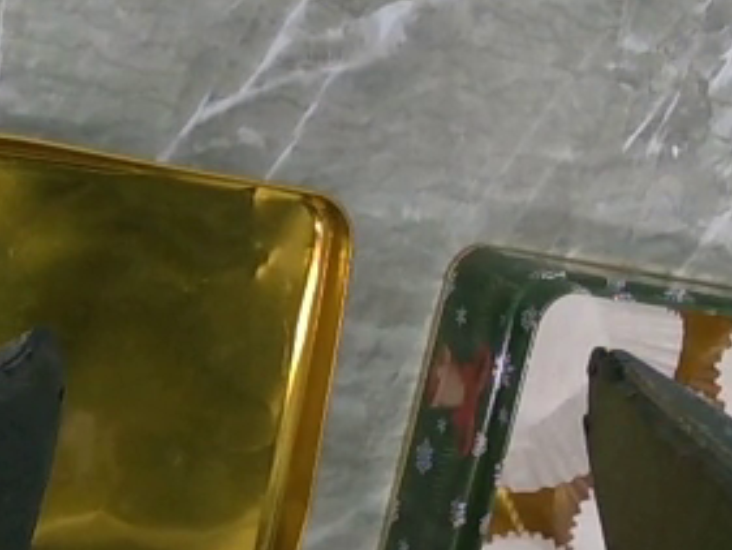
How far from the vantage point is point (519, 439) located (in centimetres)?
33.9

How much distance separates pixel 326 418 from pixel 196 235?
0.254 ft

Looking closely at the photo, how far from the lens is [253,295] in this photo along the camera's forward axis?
31.4cm

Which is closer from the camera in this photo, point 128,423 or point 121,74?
point 121,74

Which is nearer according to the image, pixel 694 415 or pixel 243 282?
pixel 694 415

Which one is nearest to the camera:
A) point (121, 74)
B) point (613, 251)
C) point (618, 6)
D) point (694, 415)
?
point (694, 415)

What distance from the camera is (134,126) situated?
0.956ft

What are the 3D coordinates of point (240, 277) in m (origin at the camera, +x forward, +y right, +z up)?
(0.311, -0.038, -0.001)

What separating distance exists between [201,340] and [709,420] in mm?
218

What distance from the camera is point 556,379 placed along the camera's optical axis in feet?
1.131

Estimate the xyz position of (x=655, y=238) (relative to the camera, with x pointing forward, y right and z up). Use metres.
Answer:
(0.371, 0.105, 0.014)

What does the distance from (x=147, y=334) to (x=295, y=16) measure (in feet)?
0.343

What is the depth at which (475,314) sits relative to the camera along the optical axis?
319 mm

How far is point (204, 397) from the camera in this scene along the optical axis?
0.317 meters

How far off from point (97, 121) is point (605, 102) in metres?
0.171

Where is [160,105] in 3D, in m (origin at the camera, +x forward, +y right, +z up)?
(0.292, -0.059, 0.049)

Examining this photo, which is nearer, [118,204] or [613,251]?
[118,204]

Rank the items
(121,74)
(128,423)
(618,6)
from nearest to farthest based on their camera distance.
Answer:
(121,74), (128,423), (618,6)

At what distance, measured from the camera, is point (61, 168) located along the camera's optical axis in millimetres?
283

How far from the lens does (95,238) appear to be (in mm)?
292

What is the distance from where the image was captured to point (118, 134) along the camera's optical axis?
0.951 ft

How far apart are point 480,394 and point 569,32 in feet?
0.408

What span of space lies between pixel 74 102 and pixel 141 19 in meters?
0.030
